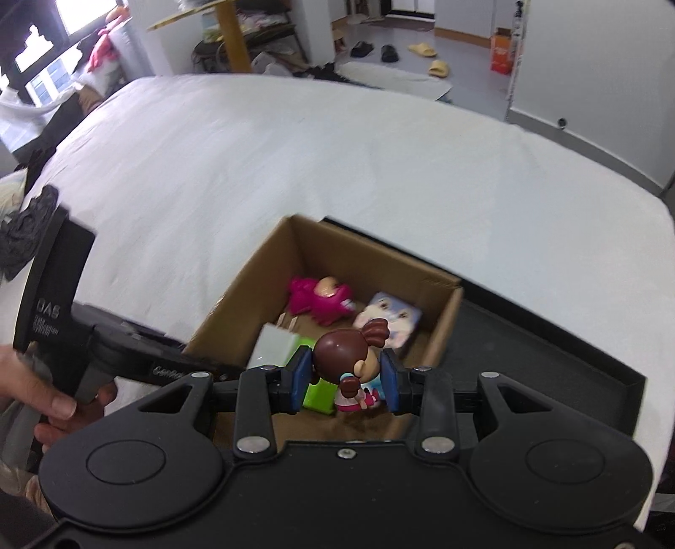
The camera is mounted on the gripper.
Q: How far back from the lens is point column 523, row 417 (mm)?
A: 61
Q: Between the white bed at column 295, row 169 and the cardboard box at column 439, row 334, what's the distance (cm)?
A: 35.2
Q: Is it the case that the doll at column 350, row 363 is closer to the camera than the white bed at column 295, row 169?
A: Yes
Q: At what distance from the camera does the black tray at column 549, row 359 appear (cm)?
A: 26.6
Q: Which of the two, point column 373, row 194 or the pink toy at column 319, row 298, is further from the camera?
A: point column 373, row 194
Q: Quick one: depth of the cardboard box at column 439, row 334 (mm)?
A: 208
